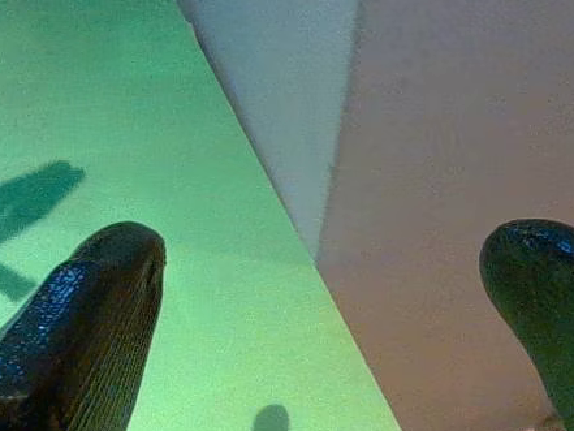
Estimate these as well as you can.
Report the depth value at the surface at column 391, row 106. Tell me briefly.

From the lens, the surface at column 391, row 106 is about 230 mm away.

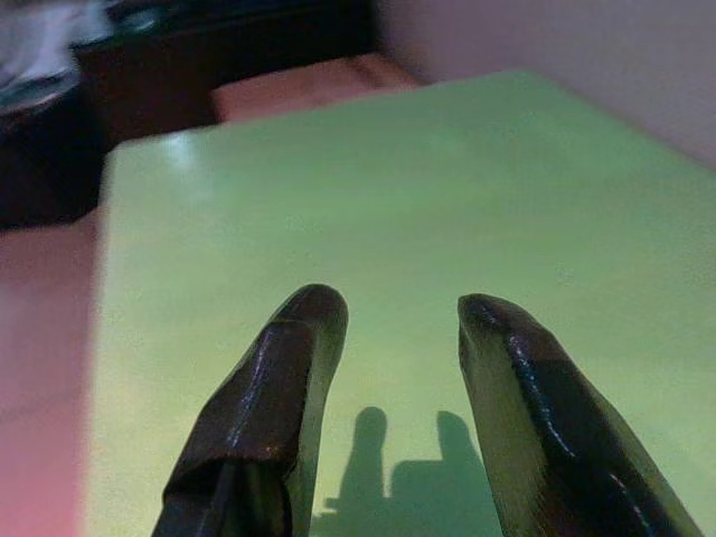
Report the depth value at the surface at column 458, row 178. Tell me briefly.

From the lens, the surface at column 458, row 178 is about 327 mm away.

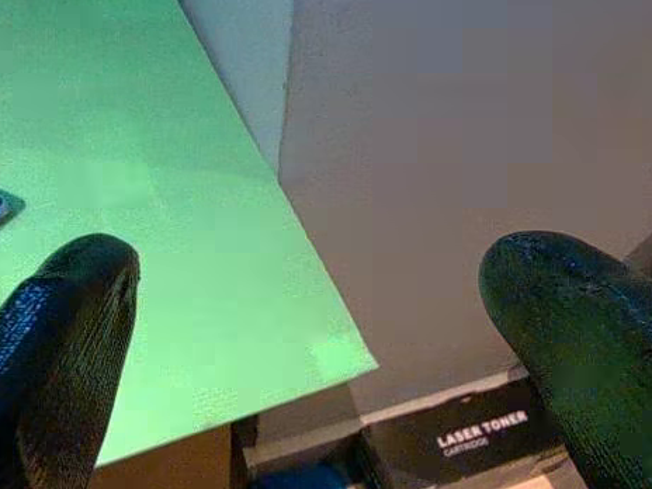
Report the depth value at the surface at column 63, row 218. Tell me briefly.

From the lens, the surface at column 63, row 218 is about 314 mm away.

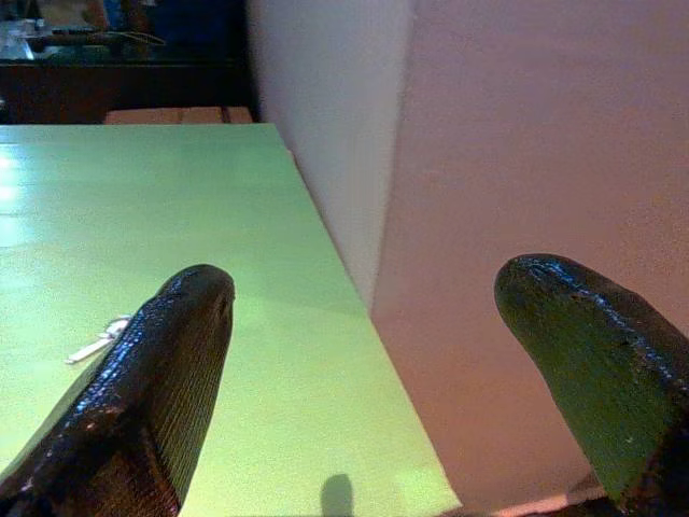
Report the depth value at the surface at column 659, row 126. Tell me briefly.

From the lens, the surface at column 659, row 126 is about 273 mm away.

